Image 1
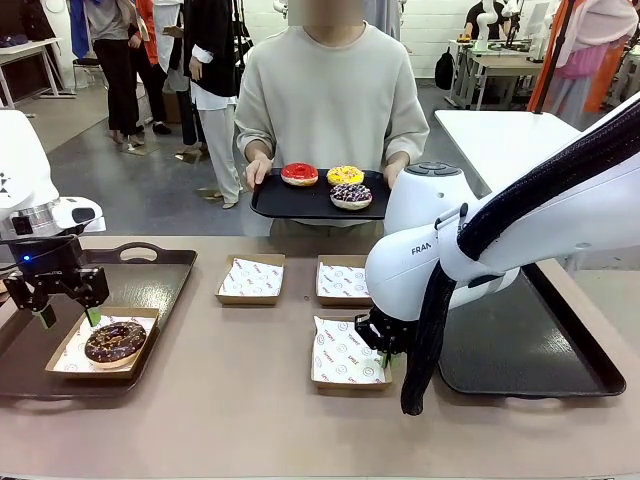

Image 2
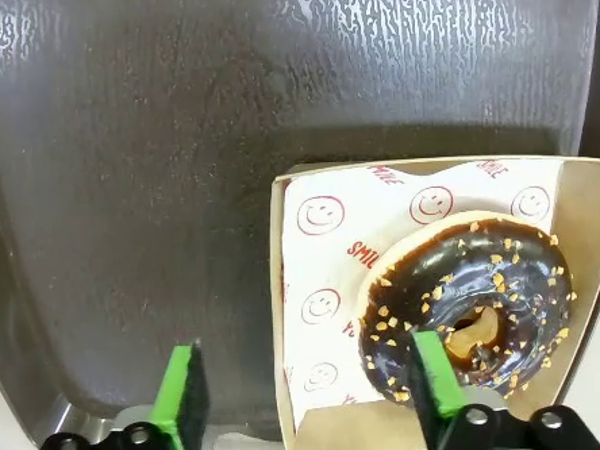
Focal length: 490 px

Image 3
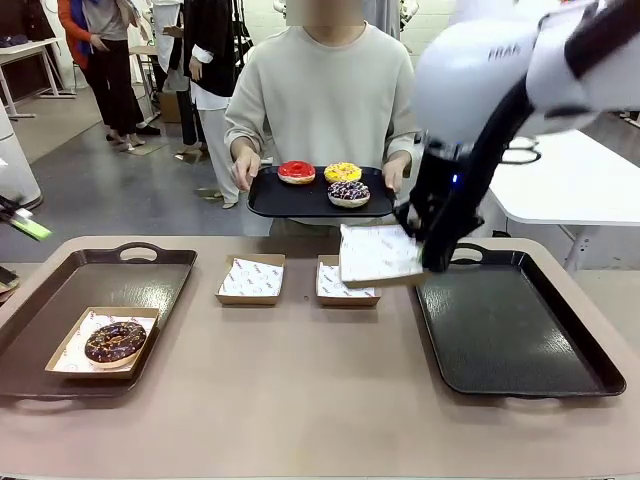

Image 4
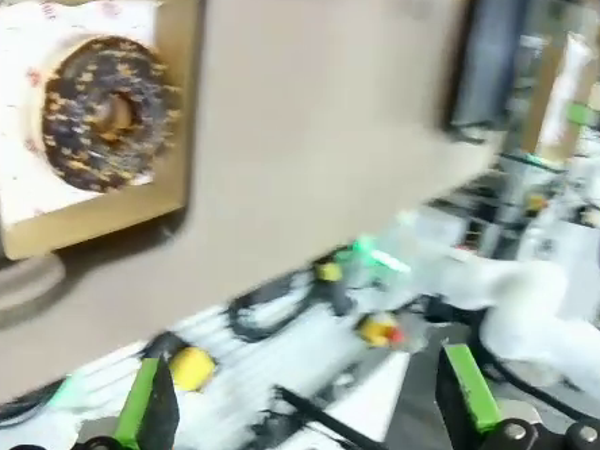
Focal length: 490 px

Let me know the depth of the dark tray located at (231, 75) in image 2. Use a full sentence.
The image puts the dark tray located at (231, 75) in image 2 at a depth of 6.6 in.

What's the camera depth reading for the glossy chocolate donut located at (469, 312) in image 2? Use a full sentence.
The distance from the camera to the glossy chocolate donut located at (469, 312) in image 2 comes out to 7.3 in.

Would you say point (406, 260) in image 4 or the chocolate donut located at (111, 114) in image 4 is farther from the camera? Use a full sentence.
Of the pair point (406, 260) in image 4 and the chocolate donut located at (111, 114) in image 4, the one farther out is point (406, 260) in image 4.

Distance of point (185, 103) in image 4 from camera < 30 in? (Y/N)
Y

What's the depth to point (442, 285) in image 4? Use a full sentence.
The z-distance from the camera to point (442, 285) in image 4 is 37.3 in.

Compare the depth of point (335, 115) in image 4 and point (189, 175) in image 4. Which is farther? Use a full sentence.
Out of point (335, 115) in image 4 and point (189, 175) in image 4, the one further from the camera is point (335, 115) in image 4.

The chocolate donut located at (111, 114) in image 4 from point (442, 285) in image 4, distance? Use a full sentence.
The Euclidean distance from the chocolate donut located at (111, 114) in image 4 to point (442, 285) in image 4 measures 31.8 in.

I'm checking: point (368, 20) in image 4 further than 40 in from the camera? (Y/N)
N

